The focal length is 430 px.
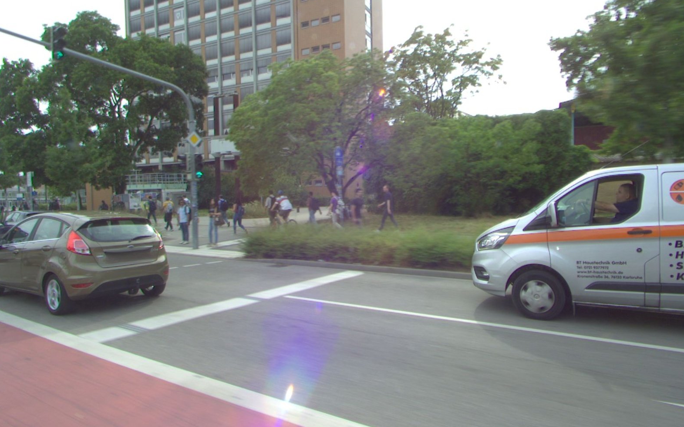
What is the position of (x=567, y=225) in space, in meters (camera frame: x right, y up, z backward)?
(2.83, -0.14, -5.38)

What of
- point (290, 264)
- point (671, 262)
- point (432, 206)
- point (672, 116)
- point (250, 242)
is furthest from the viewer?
point (432, 206)

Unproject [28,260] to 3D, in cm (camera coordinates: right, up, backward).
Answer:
(-482, -70, -652)

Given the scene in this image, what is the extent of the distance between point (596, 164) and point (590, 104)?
19.0 metres

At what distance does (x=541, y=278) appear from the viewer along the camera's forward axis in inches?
220

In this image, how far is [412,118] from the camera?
19.3 m

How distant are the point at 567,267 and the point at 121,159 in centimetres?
4330

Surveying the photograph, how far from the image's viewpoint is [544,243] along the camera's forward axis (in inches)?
220

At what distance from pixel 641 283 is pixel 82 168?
21.1 meters

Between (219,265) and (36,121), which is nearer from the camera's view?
(219,265)

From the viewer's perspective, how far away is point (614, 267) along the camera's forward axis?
17.0 feet

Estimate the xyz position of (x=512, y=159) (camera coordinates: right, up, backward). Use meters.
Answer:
(8.56, 2.62, -21.51)

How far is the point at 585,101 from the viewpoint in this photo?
7589 mm

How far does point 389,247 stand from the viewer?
9.94 meters

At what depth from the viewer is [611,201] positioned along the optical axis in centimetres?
531

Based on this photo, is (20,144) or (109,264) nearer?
(109,264)

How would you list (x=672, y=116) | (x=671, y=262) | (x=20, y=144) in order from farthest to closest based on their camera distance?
(x=20, y=144) → (x=672, y=116) → (x=671, y=262)

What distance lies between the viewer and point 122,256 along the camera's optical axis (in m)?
6.05

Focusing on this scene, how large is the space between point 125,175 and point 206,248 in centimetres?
3118

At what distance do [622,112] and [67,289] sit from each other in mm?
9054

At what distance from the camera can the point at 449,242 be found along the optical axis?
31.6ft

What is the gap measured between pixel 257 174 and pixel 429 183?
11386mm

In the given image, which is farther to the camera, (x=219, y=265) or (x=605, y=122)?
(x=219, y=265)
